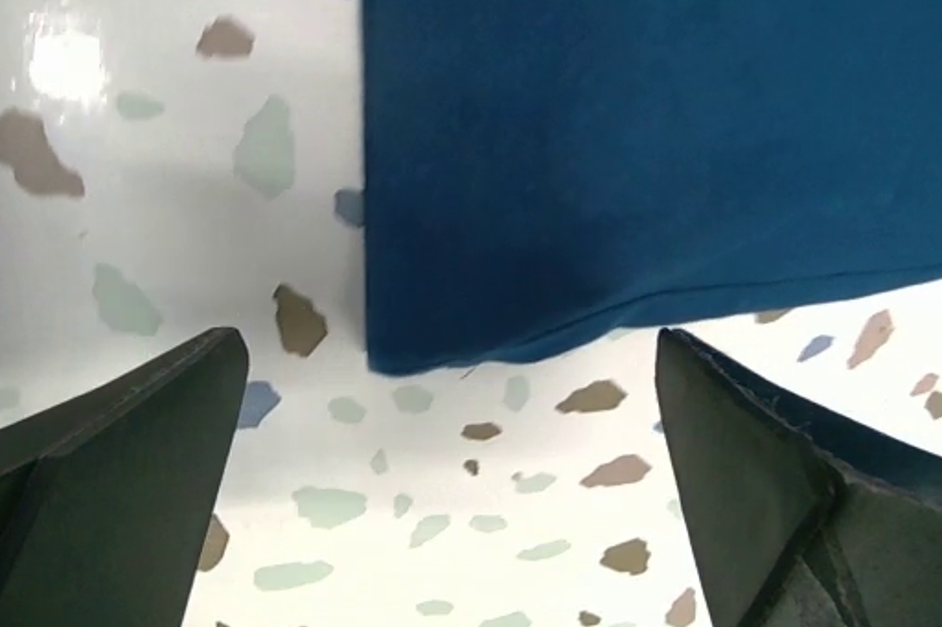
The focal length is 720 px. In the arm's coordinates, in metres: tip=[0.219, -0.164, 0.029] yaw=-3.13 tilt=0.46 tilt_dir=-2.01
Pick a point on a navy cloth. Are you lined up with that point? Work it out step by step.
Navy cloth: pixel (714, 39)
Going straight down, the gripper lands at: (431, 292)
Gap right in the image ≈ 0.064 m
Gap up in the image ≈ 0.056 m
Image right, in the arm's axes = (cos(yaw), sin(yaw)) = (cos(-3.13), sin(-3.13)) = (-1.000, -0.012)
Image up, in the arm's axes = (-sin(yaw), cos(yaw)) = (0.012, -1.000)
Move = gap right × image right + gap up × image up = 0.064 × (-1.000, -0.012) + 0.056 × (0.012, -1.000) = (-0.063, -0.057) m
Target = tip + move = (0.219, -0.164) + (-0.063, -0.057) = (0.156, -0.221) m
Length of the move = √((-0.063)² + (-0.057)²) = 0.085 m
Lined up (within 0.02 m)? 0.085 ≥ 0.02, so no
